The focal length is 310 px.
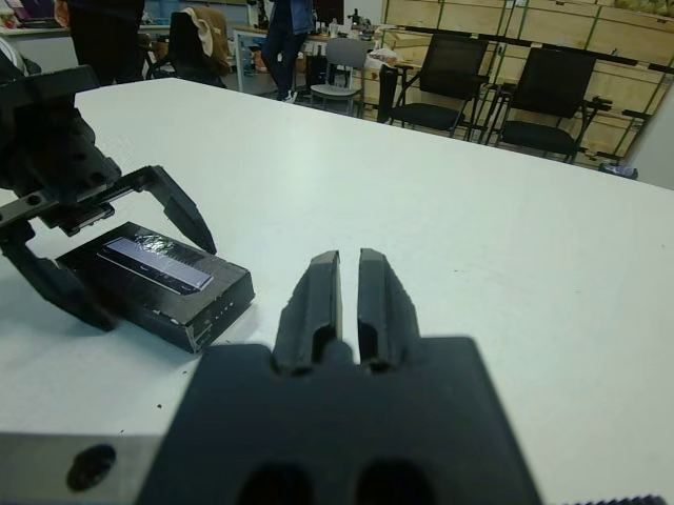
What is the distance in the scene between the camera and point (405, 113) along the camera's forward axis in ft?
7.66

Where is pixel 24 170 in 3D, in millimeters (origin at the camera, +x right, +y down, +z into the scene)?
(-193, -59, 180)

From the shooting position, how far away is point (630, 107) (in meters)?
2.14

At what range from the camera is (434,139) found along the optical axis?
1.919ft

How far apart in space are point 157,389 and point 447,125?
8.191 ft

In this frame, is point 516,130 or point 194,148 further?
point 516,130

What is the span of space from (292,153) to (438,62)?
8.520ft

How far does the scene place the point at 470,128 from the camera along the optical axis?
99.96 inches

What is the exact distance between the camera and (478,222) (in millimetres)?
350

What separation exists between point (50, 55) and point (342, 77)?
253.4cm

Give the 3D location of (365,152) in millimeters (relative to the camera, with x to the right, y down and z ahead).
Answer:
(29, -188, 498)

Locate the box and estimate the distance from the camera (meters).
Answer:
(201,305), 0.183 meters

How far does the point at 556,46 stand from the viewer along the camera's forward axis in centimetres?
221.8

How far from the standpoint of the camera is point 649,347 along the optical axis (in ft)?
0.74

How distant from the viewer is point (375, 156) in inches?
19.21

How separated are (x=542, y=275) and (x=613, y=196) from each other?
29.1cm

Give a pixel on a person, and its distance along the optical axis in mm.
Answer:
(290, 32), 3114 mm

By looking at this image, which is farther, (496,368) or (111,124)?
(111,124)

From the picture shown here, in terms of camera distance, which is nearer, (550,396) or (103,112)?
(550,396)
